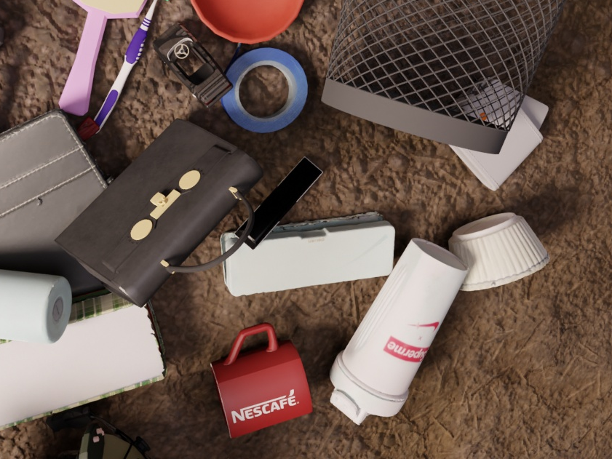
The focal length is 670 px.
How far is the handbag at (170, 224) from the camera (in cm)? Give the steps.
Opposite edges: (107, 288), (244, 151)
Real size across the line of sight ≈ 17.9 cm
Size in the image = √((244 − 107)² + (288 − 151)²) = 194 px
Depth = focal length × real size / size in the image = 670 × 17.9 / 194 = 61.8 cm
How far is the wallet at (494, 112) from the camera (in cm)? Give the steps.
Opposite edges: (545, 104), (477, 178)
Real size across the line of sight ≈ 12.0 cm
Size in the image = √((545 − 477)² + (178 − 104)²) = 100 px
Depth = focal length × real size / size in the image = 670 × 12.0 / 100 = 80.4 cm
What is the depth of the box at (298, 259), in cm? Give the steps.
Opposite edges: (222, 265), (394, 241)
Real size across the line of sight ≈ 19.8 cm
Size in the image = √((394 − 222)² + (265 − 241)²) = 174 px
Depth = focal length × real size / size in the image = 670 × 19.8 / 174 = 76.2 cm
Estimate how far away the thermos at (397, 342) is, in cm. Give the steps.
Opposite edges: (437, 245), (351, 420)
Real size across the line of sight ≈ 22.6 cm
Size in the image = √((437 − 351)² + (420 − 245)²) = 195 px
Depth = focal length × real size / size in the image = 670 × 22.6 / 195 = 77.7 cm
